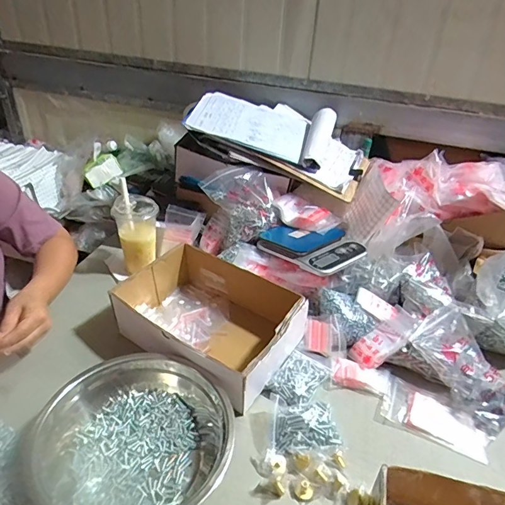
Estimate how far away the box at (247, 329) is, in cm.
72.7
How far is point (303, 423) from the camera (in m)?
0.60
